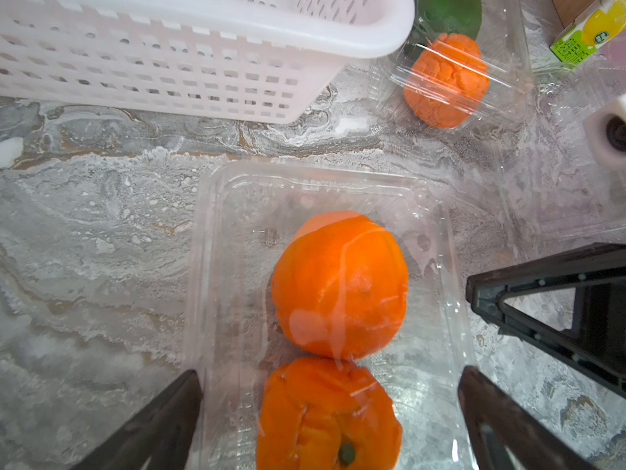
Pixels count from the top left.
Which way across the photo must the bright orange @ <327, 405> be dragged so that it reaches the green fruit @ <450, 17>? Answer right or left.
Options: left | right
right

Which way must the bright orange @ <327, 405> move to reach the lumpy orange fruit @ <445, 64>, left or right?
Options: left | right
right

Up or down: where is the bright orange @ <327, 405> in the image relative to the green fruit @ <450, 17>?
Options: down | up
down

Which vertical direction in the frame gets the lumpy orange fruit @ <445, 64> over to the bright orange @ <327, 405>?
Options: up | down
down

